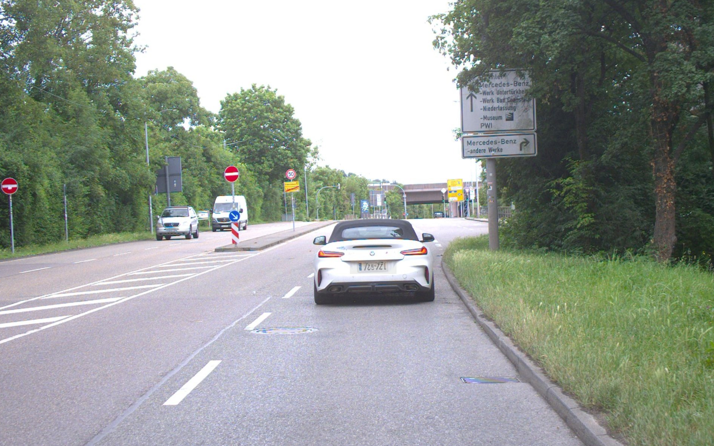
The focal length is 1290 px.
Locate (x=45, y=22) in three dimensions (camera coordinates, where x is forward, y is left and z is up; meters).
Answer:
(56.69, 13.70, 8.79)

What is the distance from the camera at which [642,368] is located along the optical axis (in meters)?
9.44

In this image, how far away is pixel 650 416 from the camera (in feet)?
24.7

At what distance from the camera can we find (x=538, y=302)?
15.0 meters

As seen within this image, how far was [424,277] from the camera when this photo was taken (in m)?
18.8

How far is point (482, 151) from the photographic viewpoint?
3272cm

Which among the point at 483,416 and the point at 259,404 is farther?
the point at 259,404

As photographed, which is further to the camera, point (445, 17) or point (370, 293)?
point (445, 17)

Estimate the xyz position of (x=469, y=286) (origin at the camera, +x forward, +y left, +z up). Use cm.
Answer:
(2204, -191, -108)

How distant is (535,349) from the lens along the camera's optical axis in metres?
12.2

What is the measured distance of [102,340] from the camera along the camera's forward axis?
1526 centimetres

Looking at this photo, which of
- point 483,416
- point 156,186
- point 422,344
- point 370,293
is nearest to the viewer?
point 483,416

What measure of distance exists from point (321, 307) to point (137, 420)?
34.6 ft

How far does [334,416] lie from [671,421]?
3031mm

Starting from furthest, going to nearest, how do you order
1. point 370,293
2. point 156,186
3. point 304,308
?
point 156,186 > point 304,308 > point 370,293

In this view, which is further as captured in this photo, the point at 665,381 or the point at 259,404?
the point at 259,404

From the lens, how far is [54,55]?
55.8 m

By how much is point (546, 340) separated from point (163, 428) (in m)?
4.25

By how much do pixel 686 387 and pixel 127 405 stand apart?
4.27m

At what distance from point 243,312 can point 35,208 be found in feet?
107

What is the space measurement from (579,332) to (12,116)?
153ft

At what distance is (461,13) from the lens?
32056 mm

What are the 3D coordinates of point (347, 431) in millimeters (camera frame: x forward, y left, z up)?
(8767, 69, -1407)
